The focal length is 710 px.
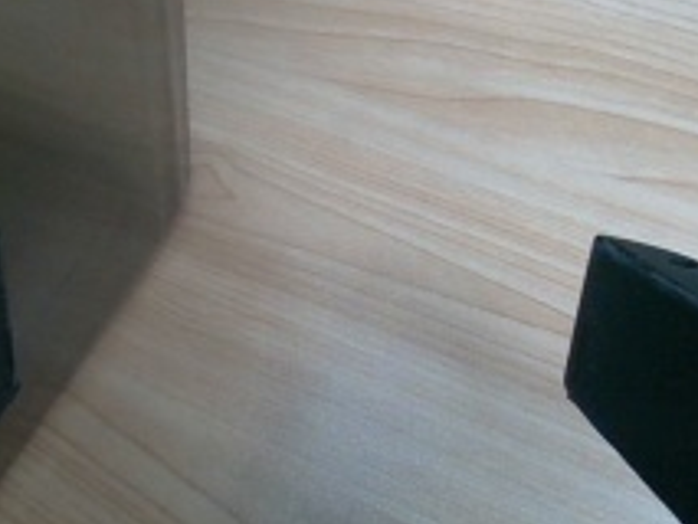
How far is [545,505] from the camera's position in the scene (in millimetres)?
144

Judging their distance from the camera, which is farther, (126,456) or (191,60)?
(191,60)

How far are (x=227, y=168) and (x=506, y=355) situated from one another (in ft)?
0.27

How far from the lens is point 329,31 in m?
0.22

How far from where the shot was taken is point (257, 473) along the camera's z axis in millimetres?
142

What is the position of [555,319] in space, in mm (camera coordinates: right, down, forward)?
(44, 12, 167)

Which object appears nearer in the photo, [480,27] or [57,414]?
[57,414]

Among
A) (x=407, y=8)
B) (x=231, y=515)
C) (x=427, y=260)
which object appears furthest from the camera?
(x=407, y=8)

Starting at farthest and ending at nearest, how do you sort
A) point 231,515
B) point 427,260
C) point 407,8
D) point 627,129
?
1. point 407,8
2. point 627,129
3. point 427,260
4. point 231,515

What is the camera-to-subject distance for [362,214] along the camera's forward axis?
0.587 feet

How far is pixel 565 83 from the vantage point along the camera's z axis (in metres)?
0.21

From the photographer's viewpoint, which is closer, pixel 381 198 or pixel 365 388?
pixel 365 388

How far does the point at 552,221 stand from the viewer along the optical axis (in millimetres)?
181

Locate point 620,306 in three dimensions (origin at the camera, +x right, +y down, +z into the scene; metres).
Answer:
(0.033, 0.005, 0.096)

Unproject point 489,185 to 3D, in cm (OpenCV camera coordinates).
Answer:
(3.4, -1.9, 18.6)

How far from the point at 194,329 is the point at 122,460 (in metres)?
0.03

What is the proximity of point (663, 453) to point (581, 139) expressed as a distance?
0.399 ft

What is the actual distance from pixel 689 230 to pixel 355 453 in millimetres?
96

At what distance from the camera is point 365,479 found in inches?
5.66

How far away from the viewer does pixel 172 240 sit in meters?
0.17

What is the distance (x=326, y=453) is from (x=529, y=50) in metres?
0.13

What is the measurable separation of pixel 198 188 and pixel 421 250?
5.8 centimetres

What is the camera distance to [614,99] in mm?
205
